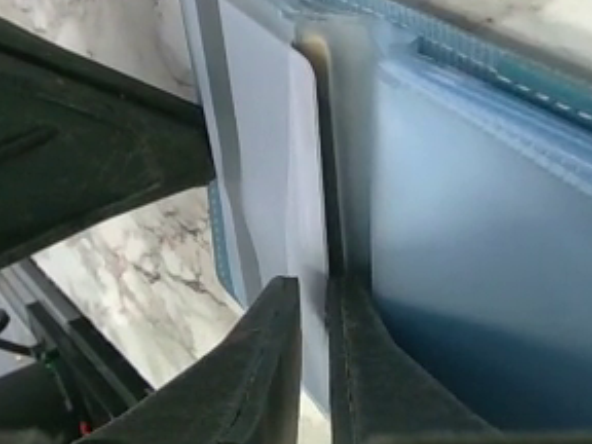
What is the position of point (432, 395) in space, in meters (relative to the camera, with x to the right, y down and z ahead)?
(0.015, 0.019, 0.089)

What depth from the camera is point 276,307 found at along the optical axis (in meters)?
0.125

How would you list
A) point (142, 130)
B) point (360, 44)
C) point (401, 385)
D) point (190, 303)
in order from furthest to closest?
point (190, 303)
point (142, 130)
point (360, 44)
point (401, 385)

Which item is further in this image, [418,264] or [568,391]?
[418,264]

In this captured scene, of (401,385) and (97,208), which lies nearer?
(401,385)

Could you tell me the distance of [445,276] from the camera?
0.115 meters

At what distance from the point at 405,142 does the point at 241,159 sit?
0.060 meters

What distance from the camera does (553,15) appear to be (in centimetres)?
9.7

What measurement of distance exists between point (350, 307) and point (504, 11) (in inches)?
1.93

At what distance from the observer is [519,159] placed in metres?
0.094

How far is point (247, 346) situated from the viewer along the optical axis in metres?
0.107

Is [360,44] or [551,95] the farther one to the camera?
[360,44]

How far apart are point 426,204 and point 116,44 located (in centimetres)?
15.9

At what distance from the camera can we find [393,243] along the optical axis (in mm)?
125

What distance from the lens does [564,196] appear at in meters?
0.089

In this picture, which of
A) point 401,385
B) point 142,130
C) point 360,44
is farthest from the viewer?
point 142,130

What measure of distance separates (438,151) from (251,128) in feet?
0.187

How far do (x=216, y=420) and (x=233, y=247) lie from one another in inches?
4.44

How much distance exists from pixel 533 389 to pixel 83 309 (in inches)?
14.48

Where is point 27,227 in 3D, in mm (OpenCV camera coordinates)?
(-61, 1, 189)

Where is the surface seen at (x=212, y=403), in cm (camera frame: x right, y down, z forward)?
(-0.9, 1.9, 8.8)

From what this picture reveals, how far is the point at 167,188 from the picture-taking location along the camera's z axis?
18.9 centimetres

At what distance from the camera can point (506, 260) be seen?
10.1cm
